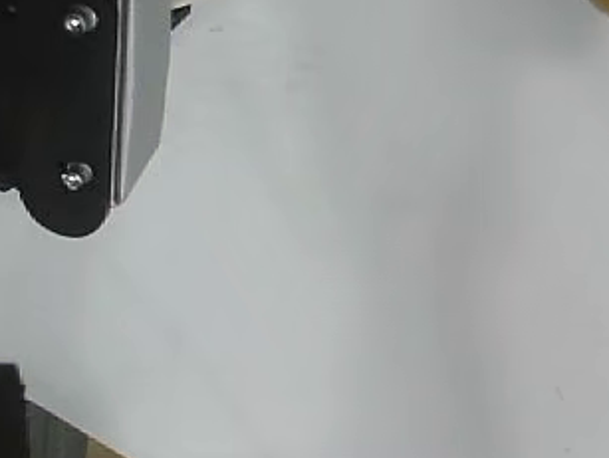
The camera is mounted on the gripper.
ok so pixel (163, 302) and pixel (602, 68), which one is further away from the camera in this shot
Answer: pixel (163, 302)
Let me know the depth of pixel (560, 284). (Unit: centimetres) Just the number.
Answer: 35.0
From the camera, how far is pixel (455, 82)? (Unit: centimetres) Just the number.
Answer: 35.8
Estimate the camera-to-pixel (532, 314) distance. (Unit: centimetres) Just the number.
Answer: 35.7
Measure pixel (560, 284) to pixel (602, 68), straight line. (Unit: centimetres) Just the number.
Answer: 7.5
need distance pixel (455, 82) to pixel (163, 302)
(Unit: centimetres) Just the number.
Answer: 16.5
